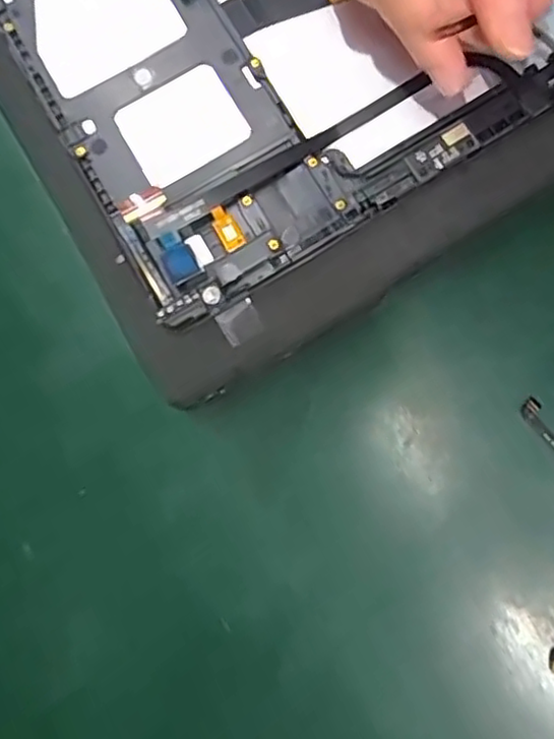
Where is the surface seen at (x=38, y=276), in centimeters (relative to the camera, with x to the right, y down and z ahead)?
(-7.7, -3.2, 22.8)

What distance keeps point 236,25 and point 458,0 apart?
0.067m

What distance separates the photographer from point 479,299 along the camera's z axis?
21.2 centimetres

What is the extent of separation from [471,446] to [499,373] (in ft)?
0.077

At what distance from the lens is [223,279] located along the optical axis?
189mm

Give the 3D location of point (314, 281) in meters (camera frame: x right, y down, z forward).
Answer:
(0.011, -0.026, 0.192)

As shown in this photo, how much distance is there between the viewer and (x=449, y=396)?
21.6 centimetres

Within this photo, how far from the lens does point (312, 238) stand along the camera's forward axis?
0.620ft

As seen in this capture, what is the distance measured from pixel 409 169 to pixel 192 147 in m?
0.063

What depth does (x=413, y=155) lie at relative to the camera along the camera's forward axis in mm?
186

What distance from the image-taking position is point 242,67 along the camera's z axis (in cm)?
19.3

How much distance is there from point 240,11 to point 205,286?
0.086 meters

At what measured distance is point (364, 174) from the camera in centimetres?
18.8

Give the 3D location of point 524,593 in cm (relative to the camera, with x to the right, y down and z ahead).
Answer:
(7.0, 6.0, 20.7)

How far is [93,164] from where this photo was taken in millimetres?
196

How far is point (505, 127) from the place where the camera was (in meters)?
0.183
